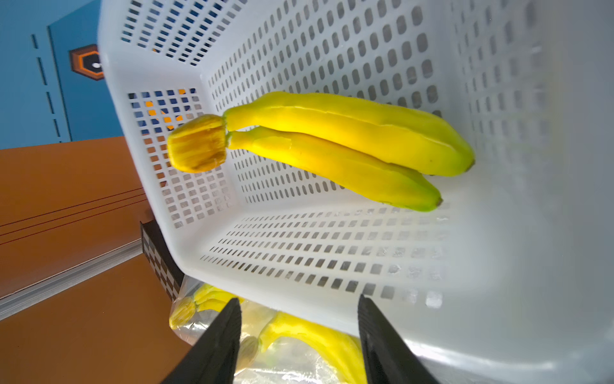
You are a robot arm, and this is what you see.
From end to end, how long is the banana located at (x=387, y=183), in inches? Tell me briefly.
I'd put the banana located at (x=387, y=183) at 6.3in.
